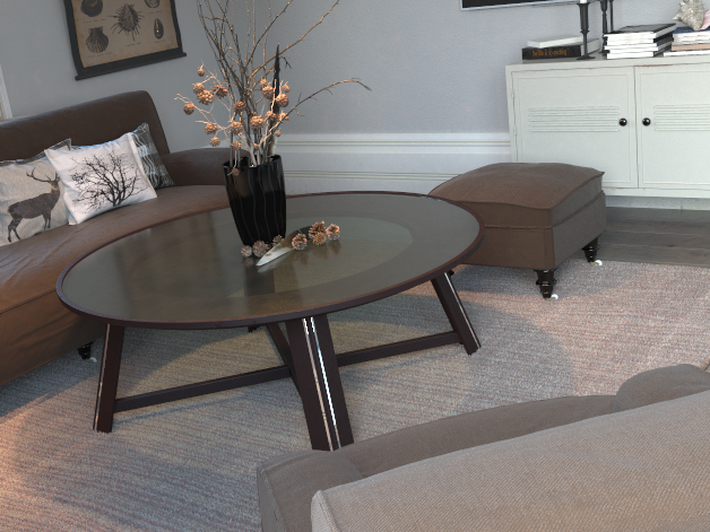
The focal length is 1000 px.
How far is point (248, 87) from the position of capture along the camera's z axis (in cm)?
299

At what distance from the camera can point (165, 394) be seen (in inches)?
122

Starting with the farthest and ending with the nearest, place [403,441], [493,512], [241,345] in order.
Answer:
[241,345] > [403,441] > [493,512]

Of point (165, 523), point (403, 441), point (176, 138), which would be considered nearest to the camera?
point (403, 441)

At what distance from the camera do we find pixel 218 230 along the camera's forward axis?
3334mm

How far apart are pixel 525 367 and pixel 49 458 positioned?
1473mm

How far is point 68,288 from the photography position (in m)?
2.91

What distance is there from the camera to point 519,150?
177 inches

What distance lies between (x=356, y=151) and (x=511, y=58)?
42.1 inches

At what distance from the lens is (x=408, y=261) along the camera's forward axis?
108 inches

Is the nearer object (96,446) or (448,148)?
(96,446)

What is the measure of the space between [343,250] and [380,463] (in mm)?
1243

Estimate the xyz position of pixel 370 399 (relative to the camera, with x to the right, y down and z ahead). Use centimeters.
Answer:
(5, 41, 305)

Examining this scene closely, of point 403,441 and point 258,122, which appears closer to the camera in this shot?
point 403,441

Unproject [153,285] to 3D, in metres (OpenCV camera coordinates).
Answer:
(-0.57, 0.05, 2.84)

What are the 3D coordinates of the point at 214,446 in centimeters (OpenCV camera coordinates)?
(-41, 52, 287)

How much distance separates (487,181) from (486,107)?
1435mm

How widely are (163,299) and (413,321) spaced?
1.20 m

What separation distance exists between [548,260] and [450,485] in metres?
2.66

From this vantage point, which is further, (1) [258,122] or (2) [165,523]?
(1) [258,122]

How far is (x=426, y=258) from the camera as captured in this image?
2.76m

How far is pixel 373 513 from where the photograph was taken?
38.0 inches

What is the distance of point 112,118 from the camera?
4.44 metres
